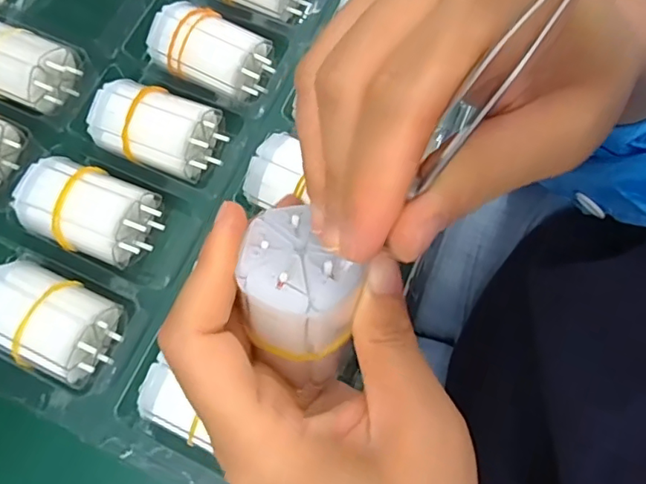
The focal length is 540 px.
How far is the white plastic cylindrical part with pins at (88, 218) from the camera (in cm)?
26.6
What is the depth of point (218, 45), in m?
0.276
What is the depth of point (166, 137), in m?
0.262
